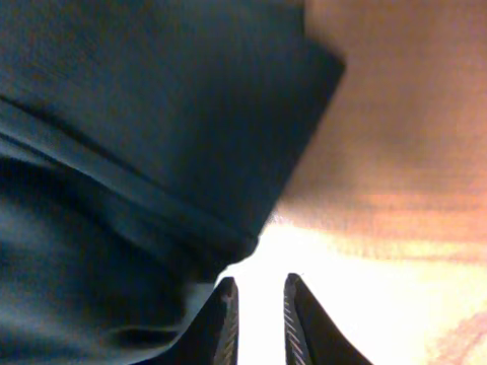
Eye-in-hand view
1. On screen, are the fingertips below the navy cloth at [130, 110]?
Yes.
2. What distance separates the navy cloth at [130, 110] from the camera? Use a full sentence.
The depth of the navy cloth at [130, 110] is 12 cm.
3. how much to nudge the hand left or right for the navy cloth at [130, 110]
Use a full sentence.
Seen from the wrist camera, the navy cloth at [130, 110] is offset from the fingertips by 5 cm left.
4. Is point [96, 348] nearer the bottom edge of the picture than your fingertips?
Yes.
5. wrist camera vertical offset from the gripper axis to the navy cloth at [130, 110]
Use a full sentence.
From the hand camera's perspective, the navy cloth at [130, 110] is offset from the gripper centerline by 5 cm up.
